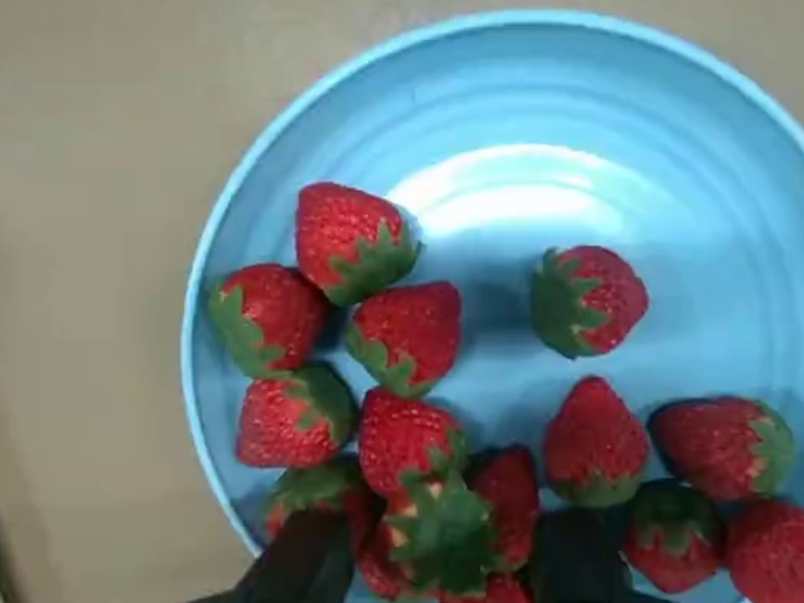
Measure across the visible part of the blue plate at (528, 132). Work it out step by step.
Actual span ~ 12.7 cm
Edge pixels: (509, 13), (537, 449)
Span in pixels = sqrt((537 - 509)**2 + (449 - 13)**2) = 437 px
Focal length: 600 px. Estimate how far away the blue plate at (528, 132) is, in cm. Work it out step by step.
Distance from the camera = focal length * actual span / span in pixels = 600 * 12.7 / 437 = 17.4 cm
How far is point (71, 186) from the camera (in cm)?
18.3
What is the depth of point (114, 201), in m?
0.18
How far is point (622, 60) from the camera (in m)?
0.15
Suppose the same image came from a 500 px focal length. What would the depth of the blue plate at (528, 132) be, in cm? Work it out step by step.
Distance from the camera = focal length * actual span / span in pixels = 500 * 12.7 / 437 = 14.5 cm
